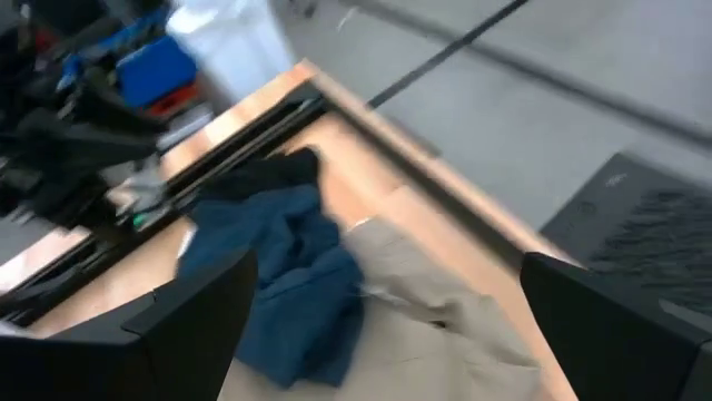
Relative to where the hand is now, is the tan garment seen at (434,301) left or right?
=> Right
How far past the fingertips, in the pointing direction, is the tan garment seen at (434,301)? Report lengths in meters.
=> 0.172m
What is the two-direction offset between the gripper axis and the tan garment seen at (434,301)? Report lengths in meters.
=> Right by 0.057m, then down by 0.137m
